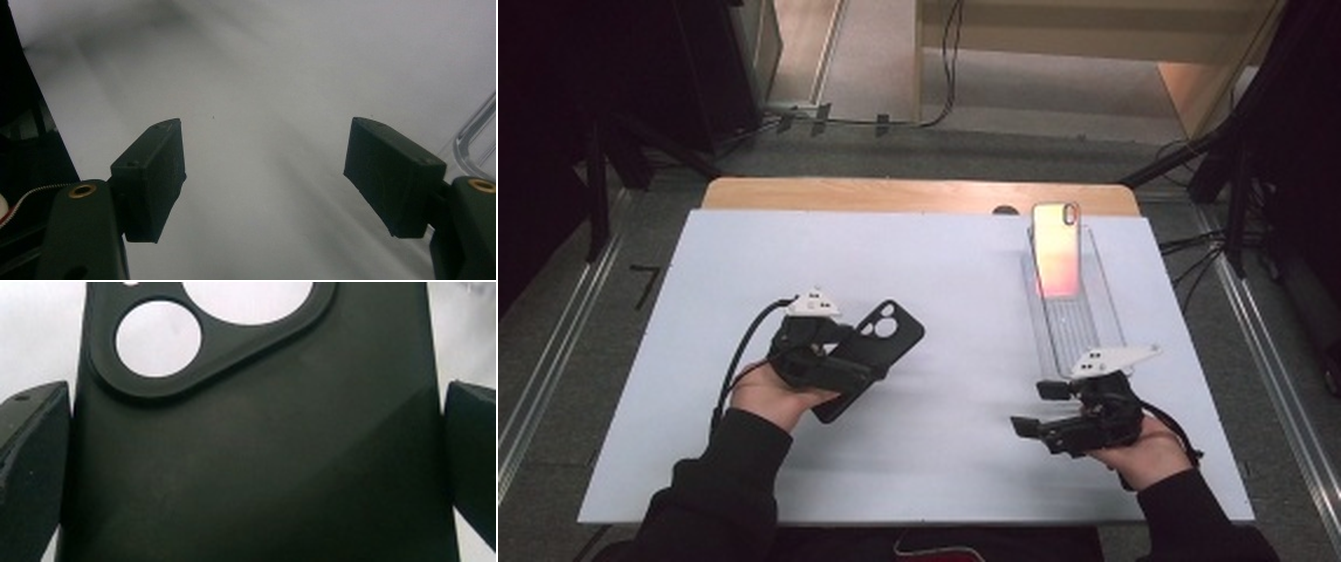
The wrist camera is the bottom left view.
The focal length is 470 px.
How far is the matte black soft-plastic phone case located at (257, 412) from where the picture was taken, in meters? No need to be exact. approx. 0.09 m
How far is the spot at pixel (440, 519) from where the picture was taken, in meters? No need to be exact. approx. 0.09 m
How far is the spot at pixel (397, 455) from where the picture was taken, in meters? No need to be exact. approx. 0.09 m
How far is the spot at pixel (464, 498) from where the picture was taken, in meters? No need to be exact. approx. 0.09 m
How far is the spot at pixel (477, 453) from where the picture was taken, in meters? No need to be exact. approx. 0.09 m
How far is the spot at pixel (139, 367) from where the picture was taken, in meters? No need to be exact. approx. 0.20 m
